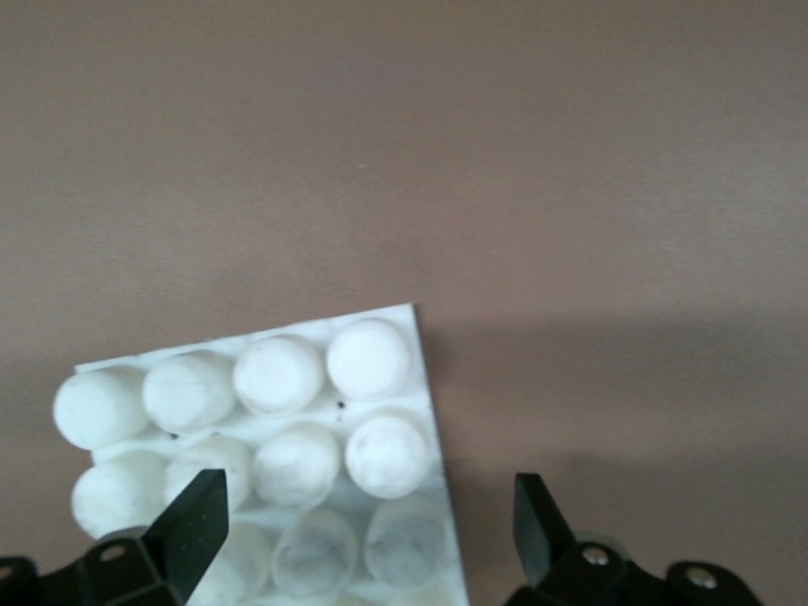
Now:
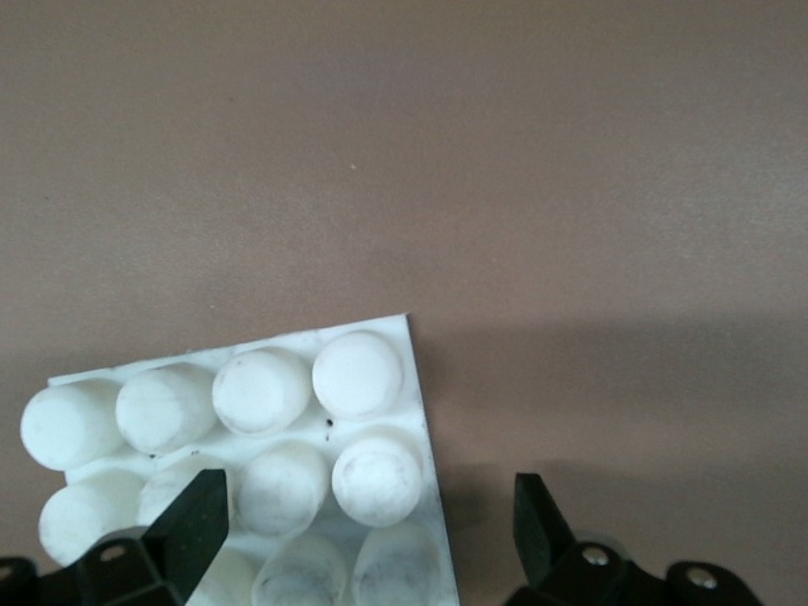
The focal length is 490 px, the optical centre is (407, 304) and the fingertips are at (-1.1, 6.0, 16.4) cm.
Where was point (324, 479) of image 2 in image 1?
[337, 456]
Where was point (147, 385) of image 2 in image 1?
[172, 370]
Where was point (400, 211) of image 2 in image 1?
[406, 207]
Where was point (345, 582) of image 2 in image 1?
[358, 550]
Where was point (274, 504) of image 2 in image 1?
[292, 479]
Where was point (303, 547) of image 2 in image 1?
[319, 518]
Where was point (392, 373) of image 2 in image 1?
[400, 357]
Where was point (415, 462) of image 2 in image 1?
[423, 440]
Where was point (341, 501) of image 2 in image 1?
[354, 475]
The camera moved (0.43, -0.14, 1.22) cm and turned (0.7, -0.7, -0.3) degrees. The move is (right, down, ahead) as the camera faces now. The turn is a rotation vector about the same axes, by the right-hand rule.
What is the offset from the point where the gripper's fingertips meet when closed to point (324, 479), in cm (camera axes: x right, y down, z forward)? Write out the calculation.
In image 1: (337, 456)
Lens distortion: small
Corrected for the turn = (337, 456) rotated by (-0.7, 0.7, 0.3) degrees = (342, 462)
Shift in x = 342 − 324 = 18 px
Pixels from centre = 342 − 407 = -65 px
Depth = (focal length × move right − pixels from centre × move ahead) ÷ shift = (490 × 0.43 − (-65) × 1.22) ÷ 18 = (210.7 − (-79.3)) ÷ 18 = 290 ÷ 18 = 16.1 cm
Right of the camera = (x − centre x) × depth ÷ focal length = (324 − 407) × 16.1 ÷ 490 = -2.7 cm
Down from the camera = (y − centre y) × depth ÷ focal length = (479 − 304) × 16.1 ÷ 490 = 5.8 cm
From the fingertips = (right, down, depth) − fingertips = (-2.7, 5.8, 16.1) − (-1.1, 6.0, 16.4) = (-1.6, -0.2, -0.3) cm
Is that point where the fingertips would close? yes
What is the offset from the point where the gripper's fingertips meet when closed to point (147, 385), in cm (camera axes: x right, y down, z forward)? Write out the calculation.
In image 1: (172, 370)
Lens distortion: small
Corrected for the turn = (172, 370) rotated by (-0.7, 0.7, 0.3) degrees = (179, 374)
Shift in x = 179 − 147 = 32 px
Pixels from centre = 179 − 407 = -228 px
Depth = (focal length × move right − pixels from centre × move ahead) ÷ shift = (490 × 0.43 − (-228) × 1.22) ÷ 32 = (210.7 − (-278.16)) ÷ 32 = 488.86 ÷ 32 = 15.3 cm
Right of the camera = (x − centre x) × depth ÷ focal length = (147 − 407) × 15.3 ÷ 490 = -8.1 cm
Down from the camera = (y − centre y) × depth ÷ focal length = (385 − 304) × 15.3 ÷ 490 = 2.5 cm
From the fingertips = (right, down, depth) − fingertips = (-8.1, 2.5, 15.3) − (-1.1, 6.0, 16.4) = (-7.0, -3.5, -1.1) cm
Is that point where the fingertips would close? no
